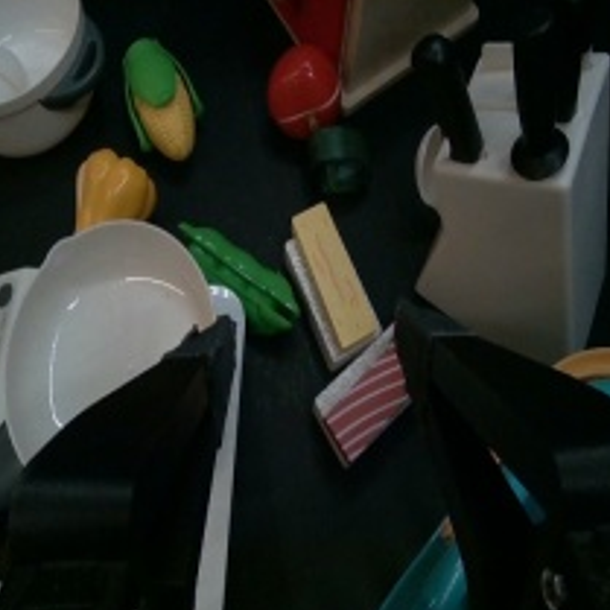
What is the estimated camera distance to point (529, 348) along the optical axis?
28.6 cm

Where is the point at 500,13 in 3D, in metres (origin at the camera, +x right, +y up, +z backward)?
(0.178, 0.199, -0.408)

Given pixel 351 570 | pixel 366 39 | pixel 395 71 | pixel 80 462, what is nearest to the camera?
pixel 80 462

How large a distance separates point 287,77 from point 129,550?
29.0 centimetres

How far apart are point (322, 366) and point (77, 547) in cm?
23.5

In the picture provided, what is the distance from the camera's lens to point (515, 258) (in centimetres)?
24.3

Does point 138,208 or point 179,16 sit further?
point 179,16

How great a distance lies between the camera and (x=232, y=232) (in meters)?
0.326

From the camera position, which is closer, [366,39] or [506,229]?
[506,229]

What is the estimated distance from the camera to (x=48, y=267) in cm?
24.8

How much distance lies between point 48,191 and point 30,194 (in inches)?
0.49

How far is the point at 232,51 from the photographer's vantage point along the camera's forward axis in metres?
0.376

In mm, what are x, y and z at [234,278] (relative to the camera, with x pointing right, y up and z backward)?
(-45, 13, -291)

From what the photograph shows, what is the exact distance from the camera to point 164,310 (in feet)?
0.866

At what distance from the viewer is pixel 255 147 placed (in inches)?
13.72

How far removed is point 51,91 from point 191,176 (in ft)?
0.333

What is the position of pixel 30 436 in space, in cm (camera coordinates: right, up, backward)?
(-14.0, -5.0, -23.2)

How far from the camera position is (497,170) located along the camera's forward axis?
8.55 inches

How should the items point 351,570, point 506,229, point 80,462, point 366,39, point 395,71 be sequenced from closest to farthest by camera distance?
point 80,462 < point 506,229 < point 351,570 < point 366,39 < point 395,71

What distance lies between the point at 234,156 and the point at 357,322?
140 mm

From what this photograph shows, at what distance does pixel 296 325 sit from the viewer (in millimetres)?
308

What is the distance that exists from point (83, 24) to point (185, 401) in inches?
11.79

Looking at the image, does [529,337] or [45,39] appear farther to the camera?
[45,39]
